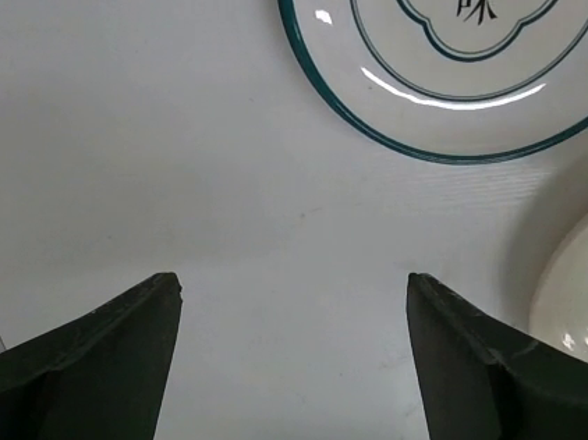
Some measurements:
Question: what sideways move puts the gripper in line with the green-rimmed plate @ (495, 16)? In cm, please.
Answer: right 9

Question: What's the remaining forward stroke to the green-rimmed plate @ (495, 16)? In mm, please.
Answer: 150

